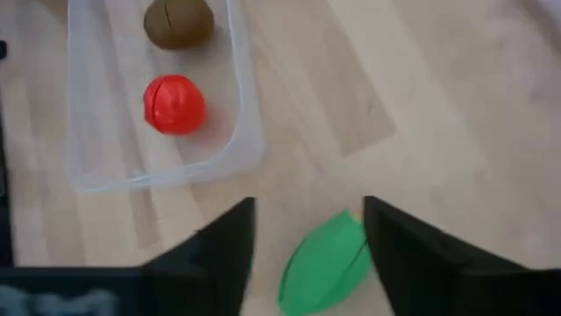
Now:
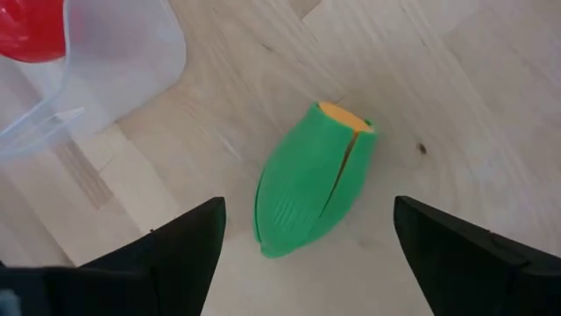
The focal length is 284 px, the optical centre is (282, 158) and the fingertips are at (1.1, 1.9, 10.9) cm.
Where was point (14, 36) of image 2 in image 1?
[166, 117]
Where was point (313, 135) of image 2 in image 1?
[341, 229]
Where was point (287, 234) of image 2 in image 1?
[307, 296]
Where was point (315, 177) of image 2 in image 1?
[337, 256]
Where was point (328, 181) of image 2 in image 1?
[345, 261]
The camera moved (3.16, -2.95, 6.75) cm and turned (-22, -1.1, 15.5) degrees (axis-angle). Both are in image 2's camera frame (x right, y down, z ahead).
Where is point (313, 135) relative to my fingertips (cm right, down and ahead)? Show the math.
In image 1: (341, 229)
Lens distortion: small
With the camera's turn undone = (341, 229) rotated by (22, 1.1, -15.5) degrees = (348, 101)
Shift in x = 348 - 313 = 35 px
Pixels from centre = 348 - 282 = 66 px
Depth = (focal length * move right - pixels from centre * move ahead) / shift = (284 * 3.16 - 66 * 6.75) / 35 = (897.44 - 445.5) / 35 = 451.94 / 35 = 12.9 cm
Right of the camera = (x - centre x) * depth / focal length = (313 - 282) * 12.9 / 284 = 1.4 cm
Down from the camera = (y - centre y) * depth / focal length = (135 - 158) * 12.9 / 284 = -1.0 cm
From the fingertips = (right, down, depth) - fingertips = (1.4, -1.0, 12.9) - (1.1, 1.9, 10.9) = (0.3, -2.9, 2.0) cm
Between the fingers? no
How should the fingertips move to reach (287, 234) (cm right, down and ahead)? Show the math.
In image 1: (307, 296)
Lens distortion: small
With the camera's turn undone = (307, 296) rotated by (22, 1.1, -15.5) degrees = (329, 168)
Shift in y = 168 - 234 = -66 px
Pixels from centre = 168 - 158 = 10 px
Depth = (focal length * move down - pixels from centre * move ahead) / shift = (284 * (-2.95) - 10 * 6.75) / (-66) = (-837.8 - 67.5) / (-66) = -905.3 / (-66) = 13.7 cm
Right of the camera = (x - centre x) * depth / focal length = (287 - 282) * 13.7 / 284 = 0.2 cm
Down from the camera = (y - centre y) * depth / focal length = (234 - 158) * 13.7 / 284 = 3.7 cm
From the fingertips = (right, down, depth) - fingertips = (0.2, 3.7, 13.7) - (1.1, 1.9, 10.9) = (-0.9, 1.8, 2.8) cm
Between the fingers? no
